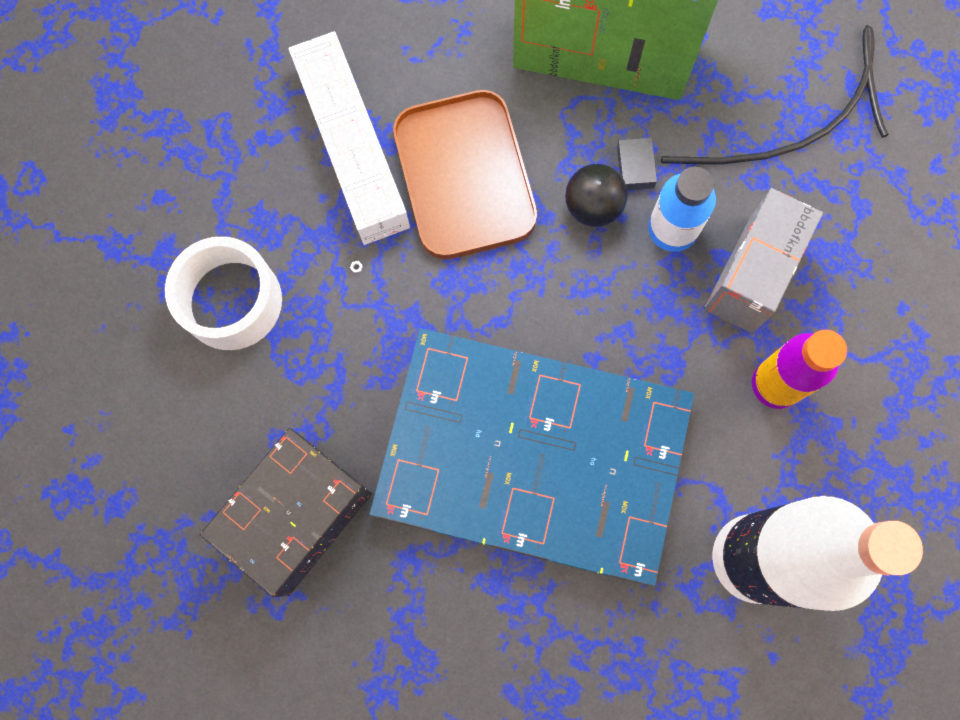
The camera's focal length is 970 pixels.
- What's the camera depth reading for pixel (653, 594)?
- Depth: 83.1 cm.
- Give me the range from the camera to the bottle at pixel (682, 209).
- Roughly 81.8 cm.
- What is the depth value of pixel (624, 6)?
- Roughly 80.6 cm.
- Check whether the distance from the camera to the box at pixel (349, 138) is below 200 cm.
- Yes
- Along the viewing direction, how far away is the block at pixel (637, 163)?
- Maybe 90.1 cm.
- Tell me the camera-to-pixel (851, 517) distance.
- 62.3 cm.
